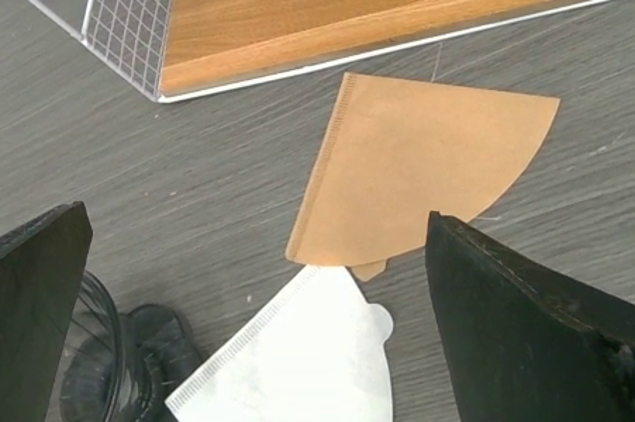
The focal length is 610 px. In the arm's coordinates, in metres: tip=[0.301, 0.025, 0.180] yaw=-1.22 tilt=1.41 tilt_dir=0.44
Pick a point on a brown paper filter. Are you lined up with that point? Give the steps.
Brown paper filter: at (430, 146)
Going straight down, the gripper lands at: (435, 347)
Offset right in the image ≈ 0.011 m
Offset up in the image ≈ 0.100 m
Image right, in the arm's axes = (cos(yaw), sin(yaw)) = (cos(-1.22), sin(-1.22)) = (0.344, -0.939)
Image up, in the arm's axes = (-sin(yaw), cos(yaw)) = (0.939, 0.344)
Move = offset right * image right + offset up * image up = 0.011 * (0.344, -0.939) + 0.100 * (0.939, 0.344) = (0.098, 0.024) m
New position = tip + move = (0.301, 0.025) + (0.098, 0.024) = (0.399, 0.049) m
Distance to move = sqrt(0.098^2 + 0.024^2) = 0.101 m
Lined up (within 0.02 m)? 0.101 >= 0.02, so no
